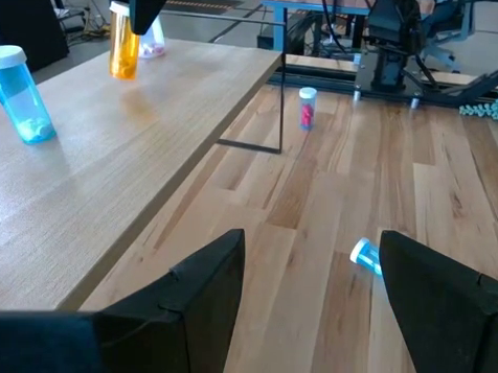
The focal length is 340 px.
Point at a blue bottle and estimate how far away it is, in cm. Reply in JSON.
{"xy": [15, 93], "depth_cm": 22.2}
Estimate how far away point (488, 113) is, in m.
0.60
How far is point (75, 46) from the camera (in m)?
3.21
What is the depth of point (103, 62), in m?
0.37
